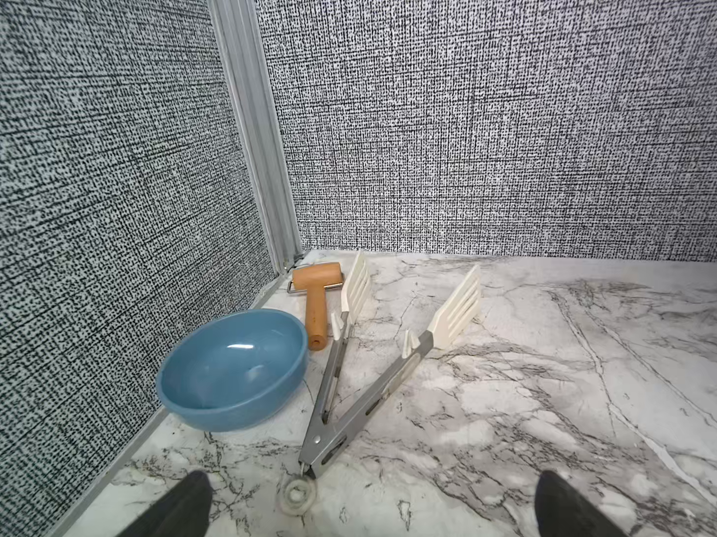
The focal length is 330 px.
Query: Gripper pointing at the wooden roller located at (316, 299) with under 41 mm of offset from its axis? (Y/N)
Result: N.
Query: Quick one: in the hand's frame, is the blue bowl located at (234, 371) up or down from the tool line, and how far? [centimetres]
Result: Down: 9.7 cm.
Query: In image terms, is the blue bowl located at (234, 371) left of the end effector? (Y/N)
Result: Y.
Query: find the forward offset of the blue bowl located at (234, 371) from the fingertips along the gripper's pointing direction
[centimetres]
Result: 17.2 cm.
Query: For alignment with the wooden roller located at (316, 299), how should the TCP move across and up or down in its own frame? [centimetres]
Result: Left: 5.3 cm; down: 7.8 cm.
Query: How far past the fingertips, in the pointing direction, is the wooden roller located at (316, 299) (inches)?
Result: 10.5 in.
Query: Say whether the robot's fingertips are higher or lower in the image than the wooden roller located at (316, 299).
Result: Lower.
